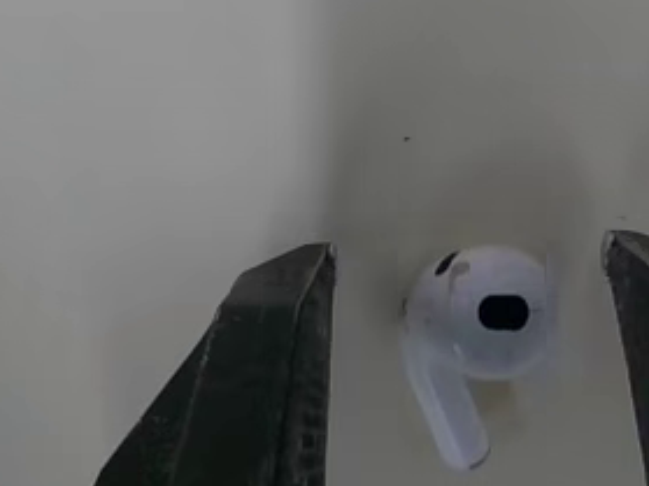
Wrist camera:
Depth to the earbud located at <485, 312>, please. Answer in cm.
10.3 cm.
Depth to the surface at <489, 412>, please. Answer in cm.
10.9 cm.
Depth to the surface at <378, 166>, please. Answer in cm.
10.4 cm.
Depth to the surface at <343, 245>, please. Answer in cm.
10.7 cm.
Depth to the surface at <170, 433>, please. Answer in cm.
7.0 cm.
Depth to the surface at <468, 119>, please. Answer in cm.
10.2 cm.
